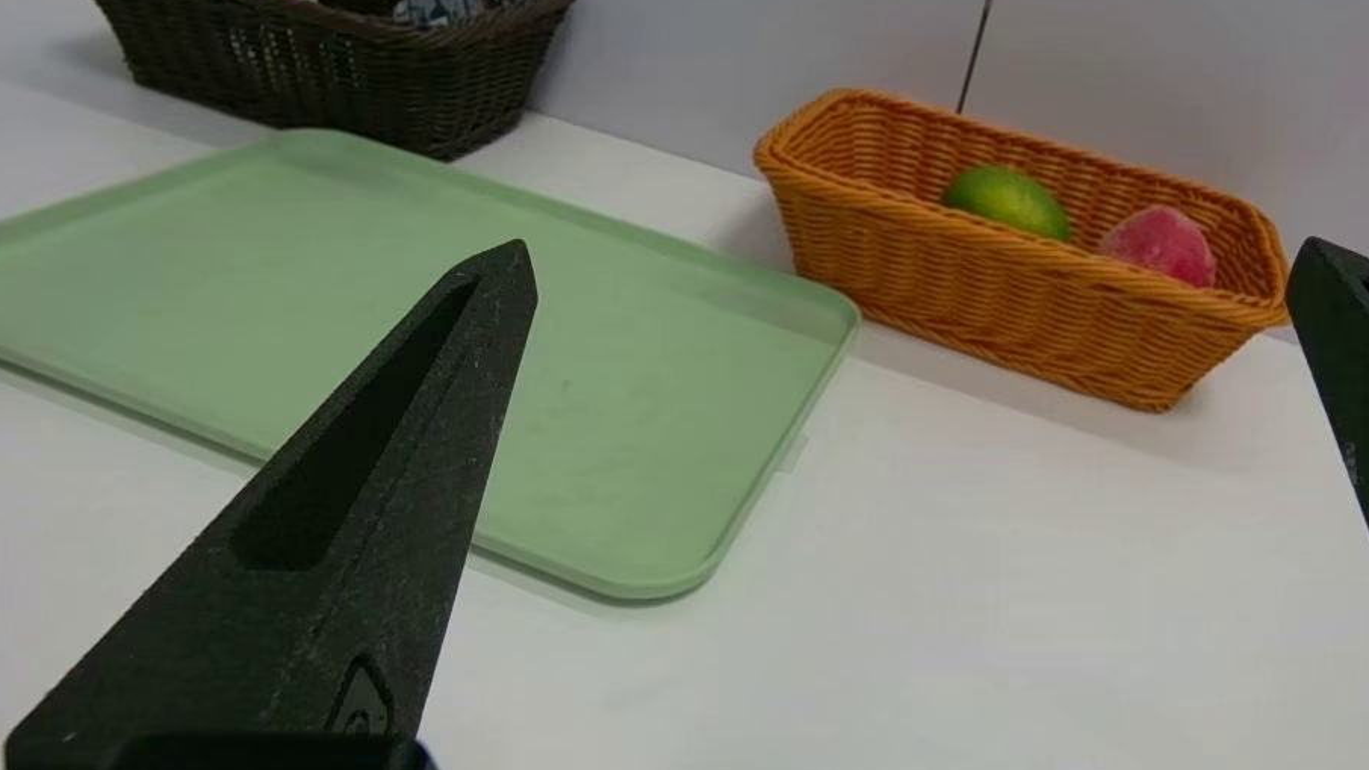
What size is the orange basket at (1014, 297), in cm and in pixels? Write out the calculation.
True size ≈ 25.7 cm
Edges: (764, 174), (1266, 326)
Apparent size = √((1266 - 764)² + (326 - 174)²) = 525 px
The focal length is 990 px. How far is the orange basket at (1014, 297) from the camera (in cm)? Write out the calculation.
Distance = focal length · true size / apparent size = 990 · 25.7 / 525 = 48.5 cm
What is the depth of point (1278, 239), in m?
0.574
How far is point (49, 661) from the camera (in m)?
0.281
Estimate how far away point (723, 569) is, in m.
0.369
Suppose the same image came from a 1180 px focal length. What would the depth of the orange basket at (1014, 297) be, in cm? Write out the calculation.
Distance = focal length · true size / apparent size = 1180 · 25.7 / 525 = 57.8 cm
